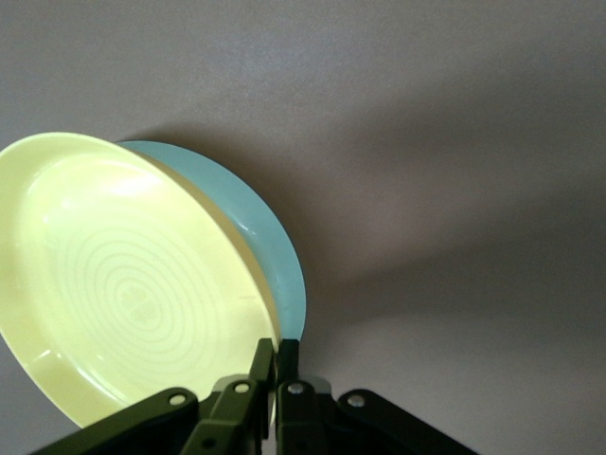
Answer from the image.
Q: Is it the case that the green plate at (276,246) is closer to the camera than the surface at (251,271)? Return a boolean.
A: false
Q: I want to know how far the yellow plate at (123,283) is from the camera. Report lengths in centimetres.
A: I'd estimate 19 centimeters.
Q: Camera distance of the surface at (496,373)? Report lengths in centimetres.
A: Around 21 centimeters.
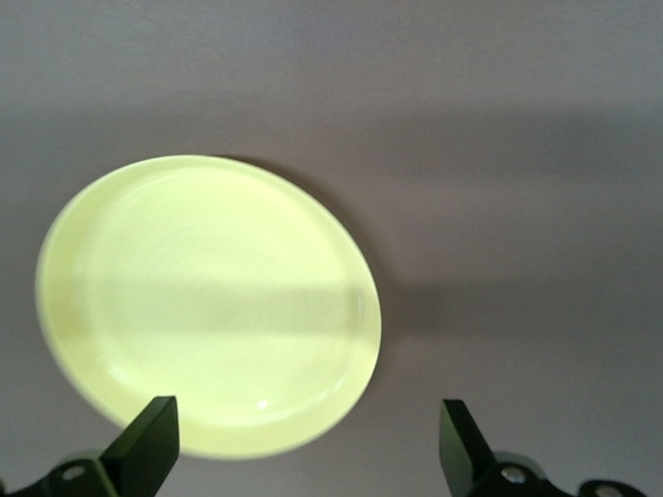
Q: Is it the case that the yellow plate at (203,301) is closer to the camera than the surface at (603,55)? Return a boolean.
A: false
Q: I want to know how far the surface at (325,465) is from the camera. Report lengths in centimetres.
A: I'd estimate 30 centimeters.
Q: Camera distance of the surface at (593,231)? Report lengths in centimetres.
A: Around 23 centimeters.
